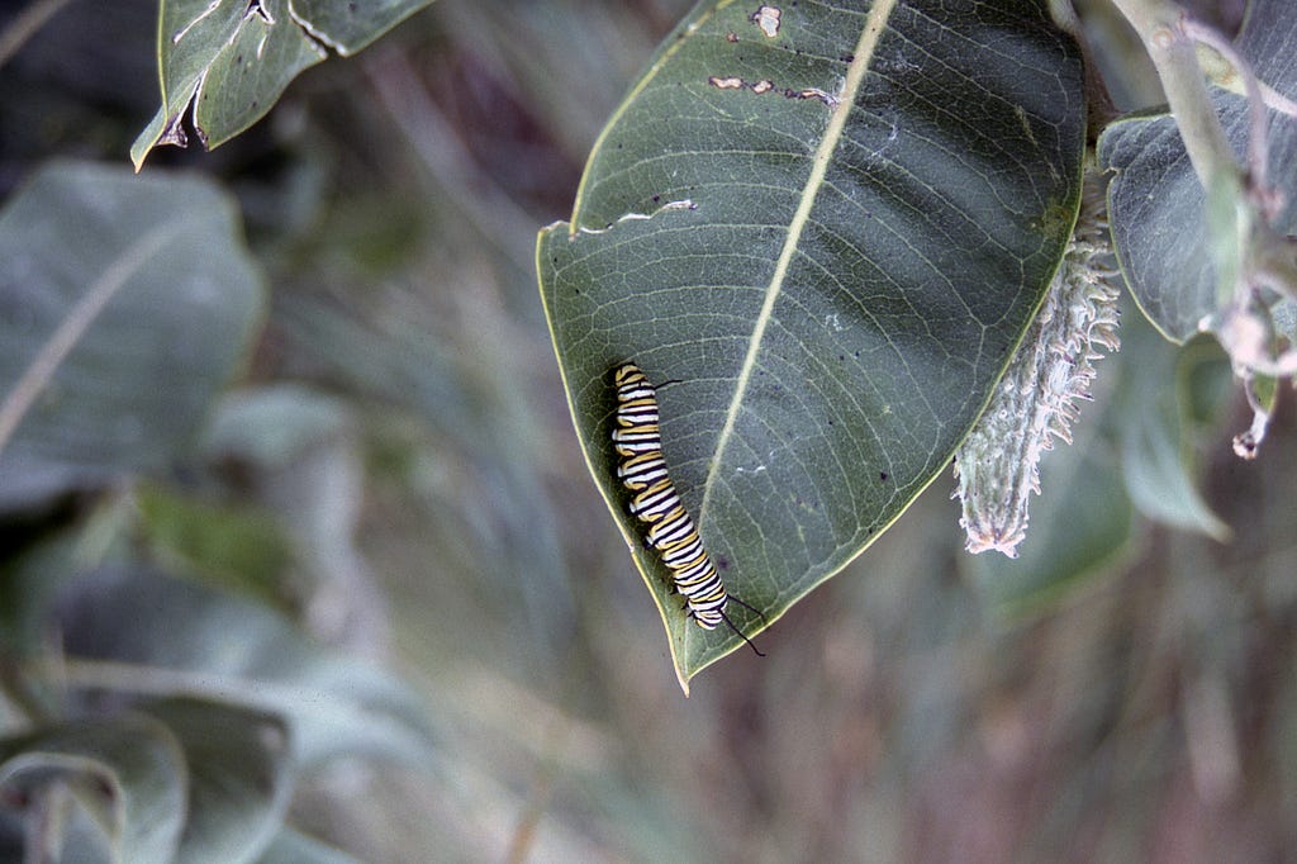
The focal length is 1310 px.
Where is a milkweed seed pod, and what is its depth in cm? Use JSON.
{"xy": [1041, 385], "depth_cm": 20.5}
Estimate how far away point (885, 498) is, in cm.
20.6
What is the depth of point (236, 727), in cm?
30.0
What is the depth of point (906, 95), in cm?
20.3
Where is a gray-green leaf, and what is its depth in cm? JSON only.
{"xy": [238, 665], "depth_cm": 34.5}
